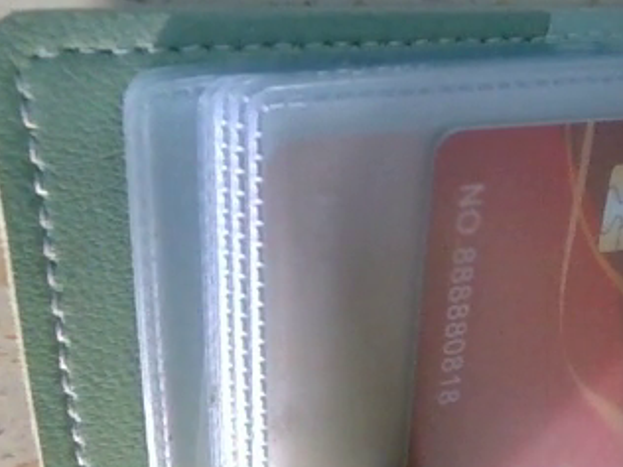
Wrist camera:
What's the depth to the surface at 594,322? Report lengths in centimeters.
9.0 centimeters
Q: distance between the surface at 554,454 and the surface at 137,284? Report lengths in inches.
2.3 inches
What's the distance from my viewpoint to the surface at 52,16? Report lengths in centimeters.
7.0 centimeters
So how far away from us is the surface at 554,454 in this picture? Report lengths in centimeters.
9.6 centimeters
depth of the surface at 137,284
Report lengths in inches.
2.9 inches
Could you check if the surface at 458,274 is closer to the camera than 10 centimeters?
Yes
